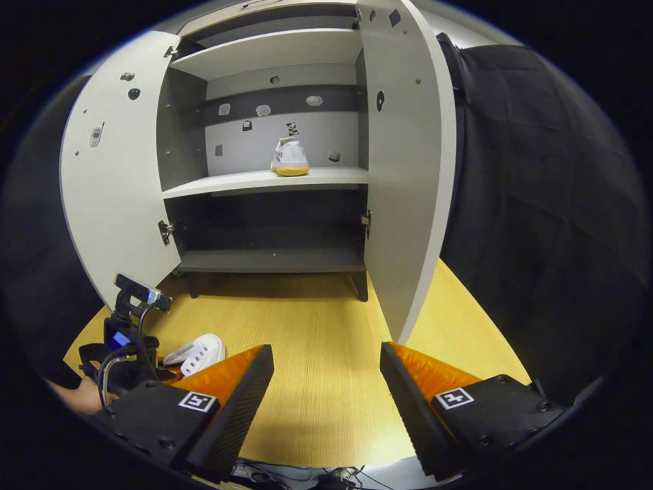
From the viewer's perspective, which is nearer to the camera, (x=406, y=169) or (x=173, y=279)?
(x=406, y=169)

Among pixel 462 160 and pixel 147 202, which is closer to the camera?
pixel 147 202

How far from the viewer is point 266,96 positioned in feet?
1.675

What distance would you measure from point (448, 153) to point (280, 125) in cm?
58.7

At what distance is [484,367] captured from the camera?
293 mm

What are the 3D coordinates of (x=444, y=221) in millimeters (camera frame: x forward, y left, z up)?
(172, -103, 24)

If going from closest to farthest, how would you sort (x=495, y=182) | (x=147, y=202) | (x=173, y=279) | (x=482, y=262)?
(x=147, y=202)
(x=173, y=279)
(x=495, y=182)
(x=482, y=262)

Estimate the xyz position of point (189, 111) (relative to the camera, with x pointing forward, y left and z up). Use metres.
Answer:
(0.427, 0.397, 0.449)

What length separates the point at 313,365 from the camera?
0.355 m

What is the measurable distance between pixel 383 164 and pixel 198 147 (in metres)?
0.576

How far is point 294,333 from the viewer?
17.08 inches

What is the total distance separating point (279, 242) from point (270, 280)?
0.138 metres

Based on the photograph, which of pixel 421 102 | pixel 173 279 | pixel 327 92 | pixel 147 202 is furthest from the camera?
pixel 173 279

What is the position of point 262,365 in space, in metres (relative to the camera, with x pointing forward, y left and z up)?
(0.116, 0.041, -0.087)

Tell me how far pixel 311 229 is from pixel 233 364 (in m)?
0.570

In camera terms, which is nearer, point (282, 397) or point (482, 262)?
point (282, 397)

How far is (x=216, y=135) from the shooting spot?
0.563 metres

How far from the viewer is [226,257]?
0.501 m

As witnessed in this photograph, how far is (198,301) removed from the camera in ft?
1.673

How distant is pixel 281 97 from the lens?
0.517 m

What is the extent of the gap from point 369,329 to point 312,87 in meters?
0.771

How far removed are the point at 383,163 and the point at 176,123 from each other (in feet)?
1.775

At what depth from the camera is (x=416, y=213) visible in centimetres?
20.8
